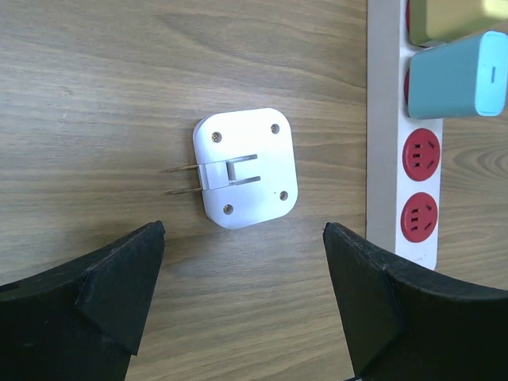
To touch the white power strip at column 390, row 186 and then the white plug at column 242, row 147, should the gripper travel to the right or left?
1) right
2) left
2) left
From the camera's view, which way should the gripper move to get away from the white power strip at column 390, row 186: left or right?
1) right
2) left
2) left
